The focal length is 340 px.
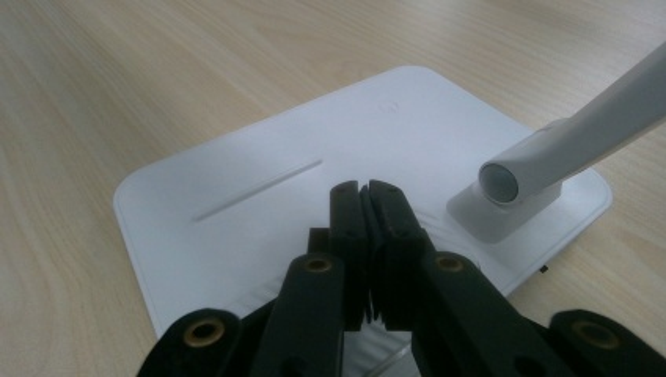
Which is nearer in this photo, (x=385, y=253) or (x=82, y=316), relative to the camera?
(x=385, y=253)

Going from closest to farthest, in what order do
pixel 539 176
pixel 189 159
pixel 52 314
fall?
1. pixel 539 176
2. pixel 52 314
3. pixel 189 159

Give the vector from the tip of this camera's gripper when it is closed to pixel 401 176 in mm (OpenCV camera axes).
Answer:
(20, -11, 29)

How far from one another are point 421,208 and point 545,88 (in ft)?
0.468

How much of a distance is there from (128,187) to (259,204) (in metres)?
0.057

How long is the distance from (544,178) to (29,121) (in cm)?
23.3

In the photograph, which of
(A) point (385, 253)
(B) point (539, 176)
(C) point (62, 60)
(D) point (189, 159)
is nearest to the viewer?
(A) point (385, 253)

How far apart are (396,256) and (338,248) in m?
0.013

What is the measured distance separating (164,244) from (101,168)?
65 millimetres

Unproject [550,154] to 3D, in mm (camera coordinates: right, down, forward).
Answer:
(57, -9, 89)

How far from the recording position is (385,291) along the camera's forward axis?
7.6cm

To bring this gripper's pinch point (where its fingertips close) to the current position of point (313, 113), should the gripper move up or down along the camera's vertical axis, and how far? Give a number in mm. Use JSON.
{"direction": "up", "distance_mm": 43}

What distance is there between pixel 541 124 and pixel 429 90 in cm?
6.6

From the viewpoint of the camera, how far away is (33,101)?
185 millimetres

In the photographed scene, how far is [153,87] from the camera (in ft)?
0.645

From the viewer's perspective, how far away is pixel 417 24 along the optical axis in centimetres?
25.5

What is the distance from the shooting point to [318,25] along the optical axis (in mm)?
248

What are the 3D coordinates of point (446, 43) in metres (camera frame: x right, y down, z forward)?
(0.080, -0.102, 0.239)

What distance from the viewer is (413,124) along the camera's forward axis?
162 mm

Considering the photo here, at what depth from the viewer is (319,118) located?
6.51 inches

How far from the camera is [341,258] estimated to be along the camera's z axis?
0.075 m

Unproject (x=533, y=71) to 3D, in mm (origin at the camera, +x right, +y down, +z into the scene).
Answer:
(130, -76, 220)

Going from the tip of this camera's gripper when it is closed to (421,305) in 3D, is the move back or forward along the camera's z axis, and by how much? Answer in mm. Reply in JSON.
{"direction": "back", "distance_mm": 45}

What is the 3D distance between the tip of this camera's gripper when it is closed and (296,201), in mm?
31

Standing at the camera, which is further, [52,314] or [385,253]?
[52,314]

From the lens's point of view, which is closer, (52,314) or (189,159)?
(52,314)

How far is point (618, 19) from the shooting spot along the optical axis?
27.2cm
